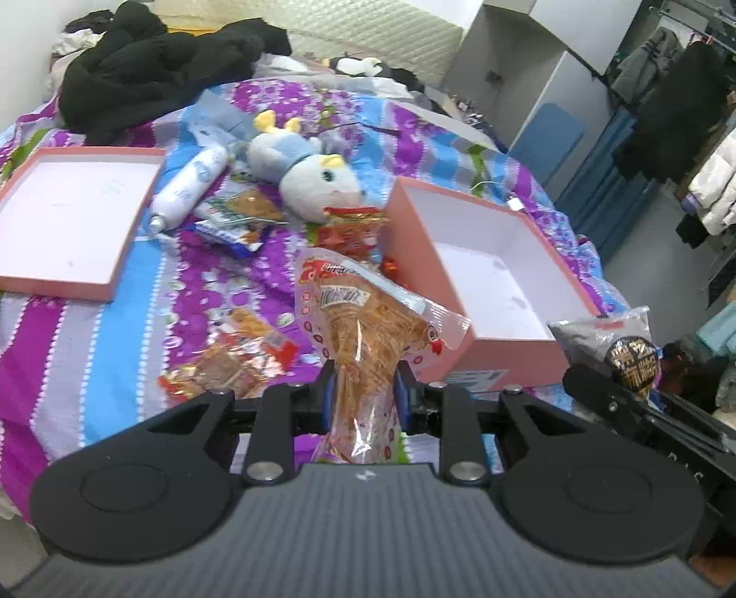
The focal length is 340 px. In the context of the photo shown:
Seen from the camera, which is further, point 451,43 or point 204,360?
point 451,43

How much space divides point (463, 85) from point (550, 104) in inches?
24.67

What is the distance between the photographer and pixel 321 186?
524 mm

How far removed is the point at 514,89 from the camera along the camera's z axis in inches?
73.62

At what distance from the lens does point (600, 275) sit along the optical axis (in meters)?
0.831

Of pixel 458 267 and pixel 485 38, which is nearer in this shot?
pixel 458 267

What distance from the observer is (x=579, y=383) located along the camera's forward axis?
16.0 centimetres

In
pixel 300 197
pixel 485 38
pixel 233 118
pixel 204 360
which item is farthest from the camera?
pixel 485 38

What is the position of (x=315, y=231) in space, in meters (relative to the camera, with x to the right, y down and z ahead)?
(-0.086, -0.096, 0.568)

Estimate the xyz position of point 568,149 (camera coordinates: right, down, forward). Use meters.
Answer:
(1.125, -0.782, 1.570)

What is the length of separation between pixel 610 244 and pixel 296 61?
2372mm

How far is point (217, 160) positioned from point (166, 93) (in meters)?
0.308

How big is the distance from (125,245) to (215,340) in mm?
186

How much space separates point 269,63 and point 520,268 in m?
1.001

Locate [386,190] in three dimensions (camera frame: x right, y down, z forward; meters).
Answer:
(0.042, -0.216, 0.735)

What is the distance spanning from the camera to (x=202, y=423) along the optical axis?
0.246 ft

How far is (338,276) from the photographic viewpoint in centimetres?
17.7

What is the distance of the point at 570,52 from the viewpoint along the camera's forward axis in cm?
143.6

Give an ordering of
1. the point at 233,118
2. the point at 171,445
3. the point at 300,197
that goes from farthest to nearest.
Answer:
the point at 233,118, the point at 300,197, the point at 171,445

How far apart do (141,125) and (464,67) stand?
2.085m

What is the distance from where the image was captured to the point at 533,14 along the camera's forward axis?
124.2 cm

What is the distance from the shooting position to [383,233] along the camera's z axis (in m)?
0.589

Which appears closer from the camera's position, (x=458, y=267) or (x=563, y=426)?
(x=563, y=426)
